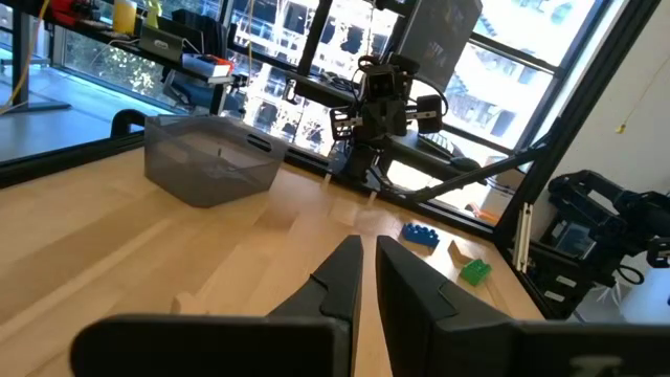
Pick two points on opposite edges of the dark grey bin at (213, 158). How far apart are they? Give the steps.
Physical span ≈ 20.8 cm
Edges: (145, 160), (280, 164)
Apparent span = √((280 - 145)² + (164 - 160)²) = 135 px
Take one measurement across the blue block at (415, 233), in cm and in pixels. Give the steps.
Physical span ≈ 7.5 cm
Edges: (402, 230), (439, 239)
Apparent span = √((439 - 402)² + (239 - 230)²) = 38 px
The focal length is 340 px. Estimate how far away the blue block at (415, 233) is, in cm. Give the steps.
Depth = focal length × physical span / apparent span = 340 × 7.5 / 38 = 67.1 cm
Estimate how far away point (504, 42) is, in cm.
332.2
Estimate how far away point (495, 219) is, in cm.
88.5
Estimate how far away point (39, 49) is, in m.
3.590
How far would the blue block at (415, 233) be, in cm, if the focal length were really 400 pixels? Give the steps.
Depth = focal length × physical span / apparent span = 400 × 7.5 / 38 = 78.9 cm
